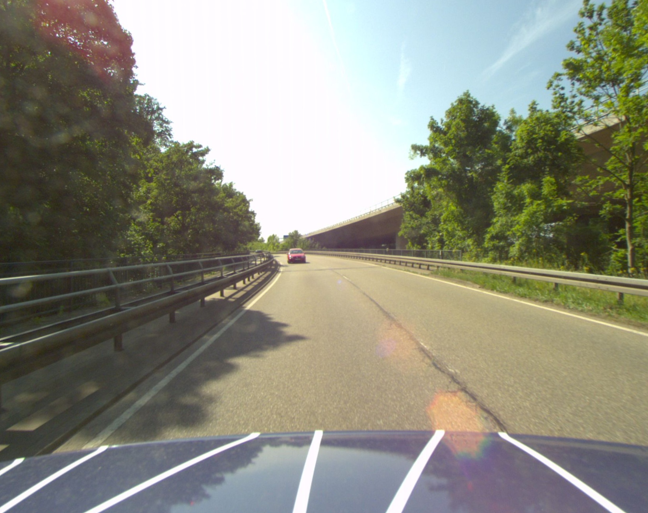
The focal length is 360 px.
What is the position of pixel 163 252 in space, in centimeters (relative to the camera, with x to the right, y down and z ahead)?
(-1309, -34, 2826)

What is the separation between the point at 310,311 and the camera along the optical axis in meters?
9.29

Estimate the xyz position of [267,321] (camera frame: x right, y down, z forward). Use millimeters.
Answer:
(-1393, 1497, 8216)

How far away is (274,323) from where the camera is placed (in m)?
8.09

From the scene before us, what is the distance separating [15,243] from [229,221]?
18.6 metres

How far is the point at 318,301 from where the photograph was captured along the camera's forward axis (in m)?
11.1

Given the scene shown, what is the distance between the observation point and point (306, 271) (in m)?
24.8

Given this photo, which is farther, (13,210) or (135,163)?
(135,163)

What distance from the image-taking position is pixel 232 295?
40.4 ft

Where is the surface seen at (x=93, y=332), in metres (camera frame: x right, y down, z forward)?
(-2.69, 0.87, 4.05)

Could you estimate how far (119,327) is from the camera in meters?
4.66

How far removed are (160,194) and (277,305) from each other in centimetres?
2168

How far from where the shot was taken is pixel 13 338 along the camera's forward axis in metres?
6.11

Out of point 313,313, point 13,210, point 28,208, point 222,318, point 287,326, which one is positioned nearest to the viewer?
point 287,326

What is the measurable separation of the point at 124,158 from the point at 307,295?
11998 millimetres

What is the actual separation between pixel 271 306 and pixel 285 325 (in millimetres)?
2733

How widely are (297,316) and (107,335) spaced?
4.76m

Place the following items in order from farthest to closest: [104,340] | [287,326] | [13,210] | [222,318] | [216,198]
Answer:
[216,198], [13,210], [222,318], [287,326], [104,340]

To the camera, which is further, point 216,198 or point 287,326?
point 216,198

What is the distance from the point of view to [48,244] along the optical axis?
13.7 meters

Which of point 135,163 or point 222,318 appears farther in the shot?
point 135,163

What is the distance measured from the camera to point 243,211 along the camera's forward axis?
35628 mm

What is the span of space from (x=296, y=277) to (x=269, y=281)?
9.28 feet
